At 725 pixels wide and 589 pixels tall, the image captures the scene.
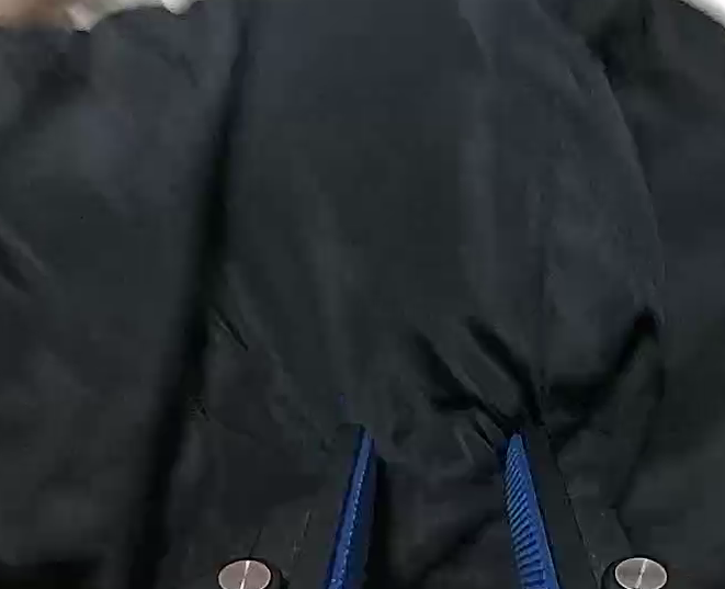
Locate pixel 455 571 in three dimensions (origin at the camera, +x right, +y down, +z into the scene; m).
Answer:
(0.015, 0.046, 0.105)

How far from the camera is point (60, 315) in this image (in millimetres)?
130

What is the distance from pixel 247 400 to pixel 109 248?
0.146 ft

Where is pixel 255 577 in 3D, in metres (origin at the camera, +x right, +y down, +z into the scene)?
(-0.013, 0.034, 0.075)

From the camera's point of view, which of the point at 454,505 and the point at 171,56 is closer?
the point at 454,505

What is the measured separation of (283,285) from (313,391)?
0.88 inches

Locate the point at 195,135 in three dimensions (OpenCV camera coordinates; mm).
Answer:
(-38, -35, 146)

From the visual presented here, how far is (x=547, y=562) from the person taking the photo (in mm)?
78

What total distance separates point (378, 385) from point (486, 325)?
0.072 ft

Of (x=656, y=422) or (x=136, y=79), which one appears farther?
(x=136, y=79)

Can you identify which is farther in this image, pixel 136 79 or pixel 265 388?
pixel 136 79

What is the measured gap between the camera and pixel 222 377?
131mm

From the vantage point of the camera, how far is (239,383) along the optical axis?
0.130 metres

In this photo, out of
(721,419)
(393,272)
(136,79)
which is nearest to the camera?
(721,419)

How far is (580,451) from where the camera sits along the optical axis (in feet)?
0.361

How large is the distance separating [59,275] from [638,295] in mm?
115

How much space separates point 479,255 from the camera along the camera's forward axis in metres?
0.120

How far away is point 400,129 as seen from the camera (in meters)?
0.137

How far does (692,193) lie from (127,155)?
4.87 inches

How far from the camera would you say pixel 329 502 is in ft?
0.300

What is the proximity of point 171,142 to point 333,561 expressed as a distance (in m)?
0.103

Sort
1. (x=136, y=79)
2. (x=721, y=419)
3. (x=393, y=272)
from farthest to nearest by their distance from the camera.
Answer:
(x=136, y=79) → (x=393, y=272) → (x=721, y=419)

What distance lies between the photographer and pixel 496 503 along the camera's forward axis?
10.9 centimetres
